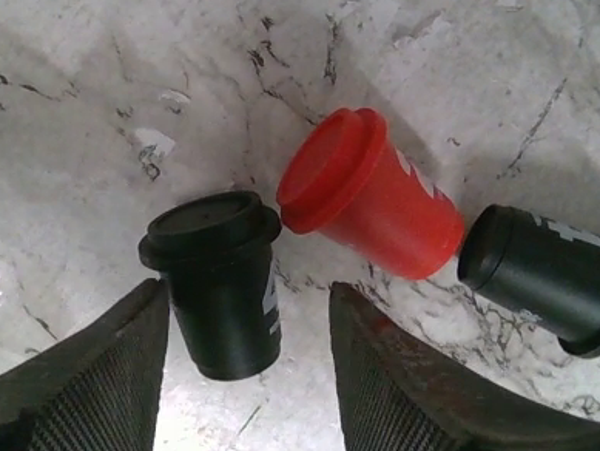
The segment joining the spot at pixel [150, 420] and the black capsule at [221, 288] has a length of 0.035m.
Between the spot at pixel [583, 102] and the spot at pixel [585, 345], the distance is 0.070m.
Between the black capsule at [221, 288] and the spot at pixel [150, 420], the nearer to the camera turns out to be the spot at pixel [150, 420].
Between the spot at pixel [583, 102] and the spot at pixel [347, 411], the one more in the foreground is the spot at pixel [347, 411].
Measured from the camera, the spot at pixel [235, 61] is 0.165m away.
